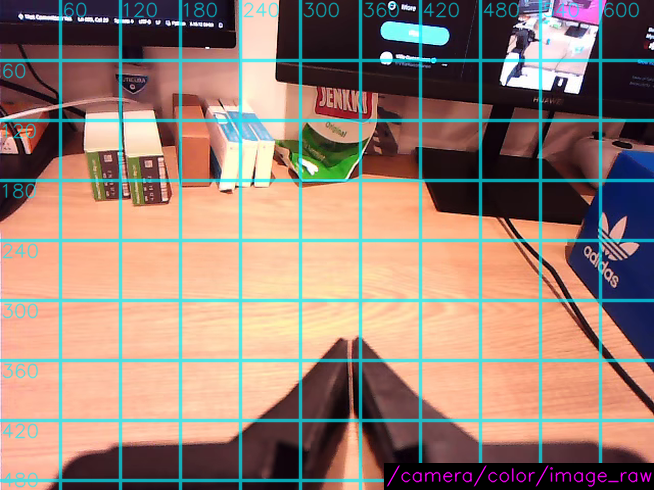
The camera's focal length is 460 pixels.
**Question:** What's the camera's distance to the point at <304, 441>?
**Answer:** Roughly 78 mm

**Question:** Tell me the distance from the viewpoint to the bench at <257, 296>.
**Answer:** Roughly 340 mm

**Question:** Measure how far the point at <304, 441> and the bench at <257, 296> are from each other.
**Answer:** Roughly 267 mm

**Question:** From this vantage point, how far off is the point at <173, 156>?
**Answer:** Roughly 537 mm

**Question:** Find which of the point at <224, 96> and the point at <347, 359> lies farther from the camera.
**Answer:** The point at <224, 96>

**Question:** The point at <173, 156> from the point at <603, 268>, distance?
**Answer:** Roughly 455 mm

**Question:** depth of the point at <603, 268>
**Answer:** Roughly 382 mm

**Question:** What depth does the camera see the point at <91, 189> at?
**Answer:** Roughly 446 mm

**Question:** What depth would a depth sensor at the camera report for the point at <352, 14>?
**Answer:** Roughly 434 mm

